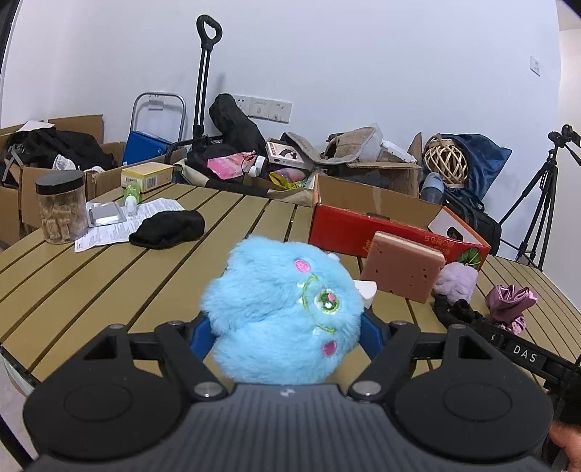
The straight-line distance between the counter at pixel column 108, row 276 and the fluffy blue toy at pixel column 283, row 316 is 25.8 centimetres.
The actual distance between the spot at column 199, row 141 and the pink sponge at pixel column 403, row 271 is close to 76.3 centimetres.
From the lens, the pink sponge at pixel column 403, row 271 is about 32.8 centimetres away.
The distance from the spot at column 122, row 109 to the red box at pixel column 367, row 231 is 133.5 centimetres.
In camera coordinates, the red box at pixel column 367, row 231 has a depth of 40.2 centimetres.
